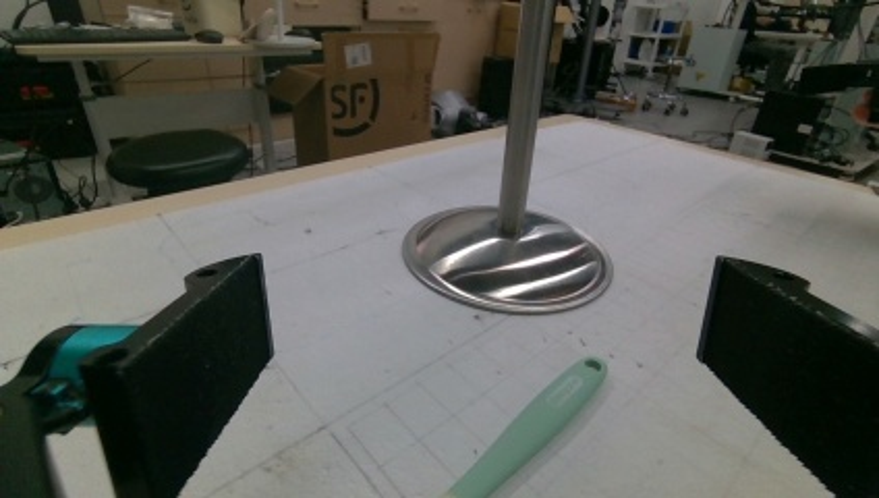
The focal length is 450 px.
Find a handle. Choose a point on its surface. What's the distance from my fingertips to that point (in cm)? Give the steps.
Where the fingertips would meet: at (478, 279), depth: about 11.4 cm
Handle: at (529, 430), depth: about 19.2 cm
Forward = object depth - fingertip depth = 19.2 - 11.4 = 7.8 cm
Right of the fingertips: about 2.9 cm
Down from the fingertips: about 7.0 cm
Distance = sqrt(forward^2 + right^2 + down^2) = sqrt(7.8^2 + 2.9^2 + 7.0^2) = 10.9 cm
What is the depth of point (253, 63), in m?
1.794
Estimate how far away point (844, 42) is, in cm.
287.0
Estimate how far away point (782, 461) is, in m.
0.187
